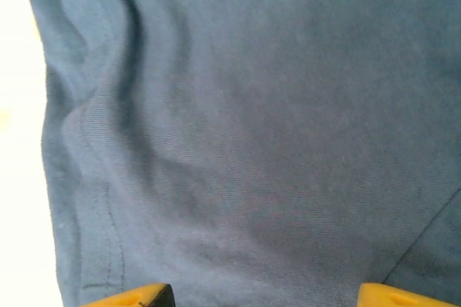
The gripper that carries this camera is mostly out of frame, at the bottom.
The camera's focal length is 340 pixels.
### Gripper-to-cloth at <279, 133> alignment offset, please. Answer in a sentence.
It needs 0.5 cm right and 3.4 cm up.

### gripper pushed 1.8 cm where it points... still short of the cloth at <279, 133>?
yes

